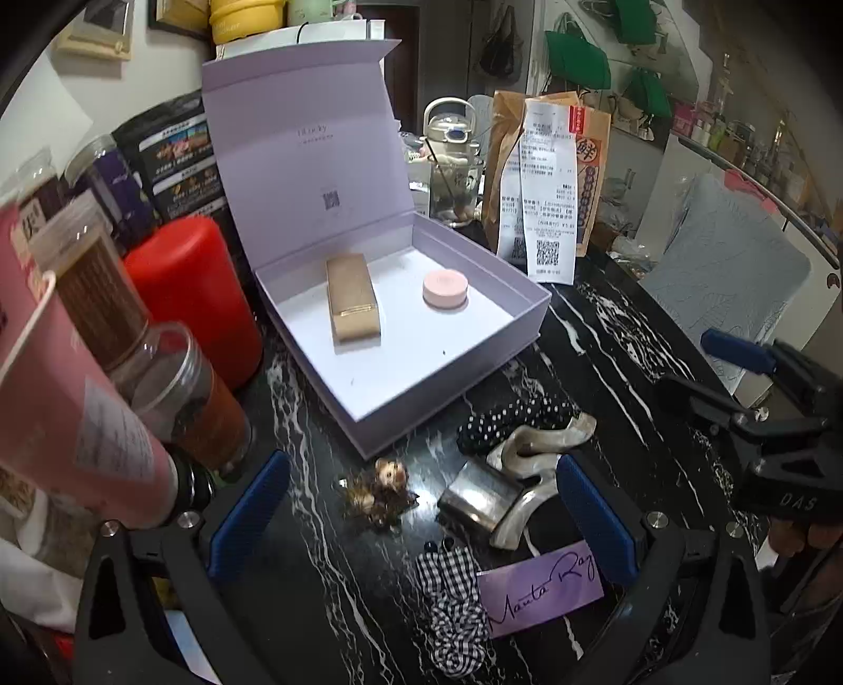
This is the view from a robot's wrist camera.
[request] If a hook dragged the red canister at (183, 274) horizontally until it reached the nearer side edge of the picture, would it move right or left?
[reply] left
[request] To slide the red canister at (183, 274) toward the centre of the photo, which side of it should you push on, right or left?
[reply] left
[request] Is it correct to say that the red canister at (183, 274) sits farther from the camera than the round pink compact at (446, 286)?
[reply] no
